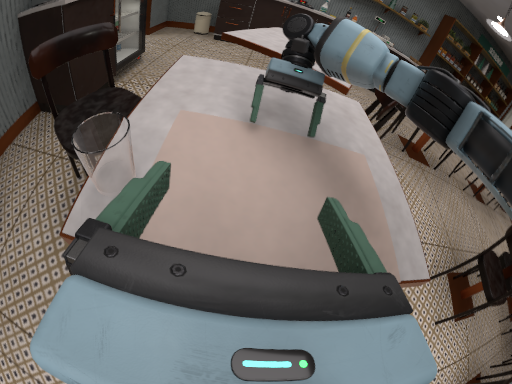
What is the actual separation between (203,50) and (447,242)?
139.49 inches

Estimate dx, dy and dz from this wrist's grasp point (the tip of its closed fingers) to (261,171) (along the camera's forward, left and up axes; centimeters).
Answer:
(20.9, -1.4, 3.3)

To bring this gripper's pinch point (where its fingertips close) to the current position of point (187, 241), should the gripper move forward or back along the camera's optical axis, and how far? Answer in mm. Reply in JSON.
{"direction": "forward", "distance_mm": 109}

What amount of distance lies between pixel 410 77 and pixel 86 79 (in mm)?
1905

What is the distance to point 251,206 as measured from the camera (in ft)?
1.037

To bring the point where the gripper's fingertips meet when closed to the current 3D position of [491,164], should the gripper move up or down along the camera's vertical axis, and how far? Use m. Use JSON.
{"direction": "up", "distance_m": 0.033}

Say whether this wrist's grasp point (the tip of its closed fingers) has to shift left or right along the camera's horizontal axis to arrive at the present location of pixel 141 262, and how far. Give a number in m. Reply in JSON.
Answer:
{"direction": "left", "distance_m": 0.027}

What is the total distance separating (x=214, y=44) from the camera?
2713mm

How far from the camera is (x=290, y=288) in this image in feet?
0.197

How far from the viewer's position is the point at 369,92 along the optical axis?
3.140 metres

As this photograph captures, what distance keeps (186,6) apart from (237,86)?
3.806 metres

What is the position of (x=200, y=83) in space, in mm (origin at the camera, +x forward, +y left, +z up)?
(490, 135, 265)

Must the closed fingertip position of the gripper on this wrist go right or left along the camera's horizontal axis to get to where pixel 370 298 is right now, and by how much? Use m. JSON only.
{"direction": "right", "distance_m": 0.043}

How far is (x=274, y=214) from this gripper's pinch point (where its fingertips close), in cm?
17.1

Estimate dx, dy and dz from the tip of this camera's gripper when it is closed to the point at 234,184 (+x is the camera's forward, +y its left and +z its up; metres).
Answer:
(0.179, 0.027, 0.011)

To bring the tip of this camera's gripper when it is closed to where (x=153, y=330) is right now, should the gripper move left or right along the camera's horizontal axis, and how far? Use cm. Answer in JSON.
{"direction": "left", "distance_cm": 1.7}

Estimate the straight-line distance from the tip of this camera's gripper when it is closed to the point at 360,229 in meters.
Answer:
0.077

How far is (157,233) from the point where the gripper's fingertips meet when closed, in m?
0.165

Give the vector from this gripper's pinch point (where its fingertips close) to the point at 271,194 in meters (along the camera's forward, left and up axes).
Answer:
(0.186, -0.028, -0.004)

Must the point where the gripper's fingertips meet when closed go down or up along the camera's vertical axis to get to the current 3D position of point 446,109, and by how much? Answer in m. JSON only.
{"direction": "up", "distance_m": 0.109}
